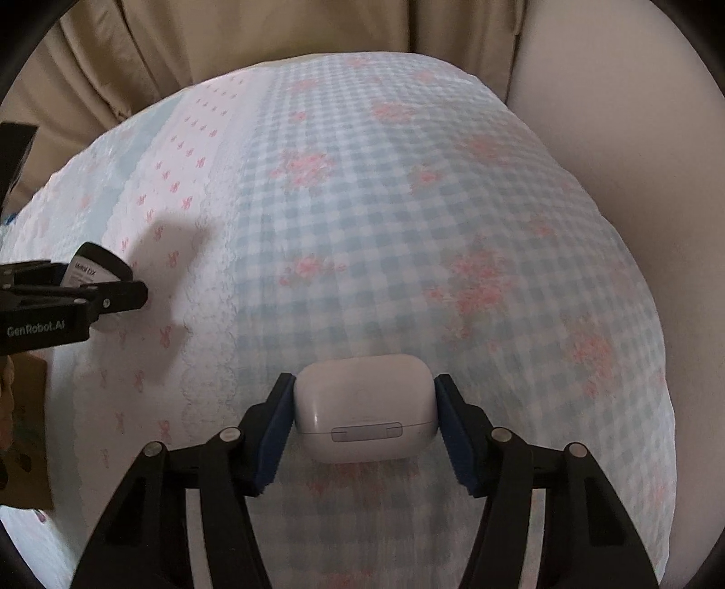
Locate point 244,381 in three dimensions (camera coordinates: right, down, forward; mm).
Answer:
(-59, 37, 126)

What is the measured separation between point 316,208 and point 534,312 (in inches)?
5.69

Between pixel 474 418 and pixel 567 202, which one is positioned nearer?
pixel 474 418

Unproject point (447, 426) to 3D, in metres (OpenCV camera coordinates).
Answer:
(0.030, 0.042, 0.088)

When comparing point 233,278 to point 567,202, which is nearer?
point 233,278

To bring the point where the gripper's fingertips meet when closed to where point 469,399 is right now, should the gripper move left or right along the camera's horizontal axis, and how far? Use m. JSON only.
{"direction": "right", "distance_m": 0.048}

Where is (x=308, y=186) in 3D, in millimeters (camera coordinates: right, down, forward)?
(-38, -84, 177)

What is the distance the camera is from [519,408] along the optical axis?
113 mm

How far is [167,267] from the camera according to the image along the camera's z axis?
15.7cm

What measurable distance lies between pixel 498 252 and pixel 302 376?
128 mm

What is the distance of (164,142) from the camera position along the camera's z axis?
0.232m

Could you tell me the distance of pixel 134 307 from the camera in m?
0.136

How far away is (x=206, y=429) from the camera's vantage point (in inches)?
4.57

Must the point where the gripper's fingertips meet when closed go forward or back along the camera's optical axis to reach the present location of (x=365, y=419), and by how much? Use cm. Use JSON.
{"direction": "back", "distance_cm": 3.7}

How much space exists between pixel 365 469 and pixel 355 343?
60mm

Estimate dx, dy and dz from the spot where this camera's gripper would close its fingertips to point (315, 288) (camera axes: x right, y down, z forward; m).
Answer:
(-0.026, -0.046, 0.015)

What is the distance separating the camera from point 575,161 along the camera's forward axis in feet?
0.983

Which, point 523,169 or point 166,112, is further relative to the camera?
point 166,112

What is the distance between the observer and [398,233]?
156mm

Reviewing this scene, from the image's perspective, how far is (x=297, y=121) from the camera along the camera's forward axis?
0.712ft

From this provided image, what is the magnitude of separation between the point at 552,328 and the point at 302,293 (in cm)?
13.9

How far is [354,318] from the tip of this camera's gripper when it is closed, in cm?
3.2

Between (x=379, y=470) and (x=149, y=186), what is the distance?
30.9cm

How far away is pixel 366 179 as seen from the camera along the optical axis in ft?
0.578

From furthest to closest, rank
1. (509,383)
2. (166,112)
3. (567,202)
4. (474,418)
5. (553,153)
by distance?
(553,153)
(166,112)
(567,202)
(509,383)
(474,418)

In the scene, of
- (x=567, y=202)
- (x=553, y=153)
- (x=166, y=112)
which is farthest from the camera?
(x=553, y=153)

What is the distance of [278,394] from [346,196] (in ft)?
0.427
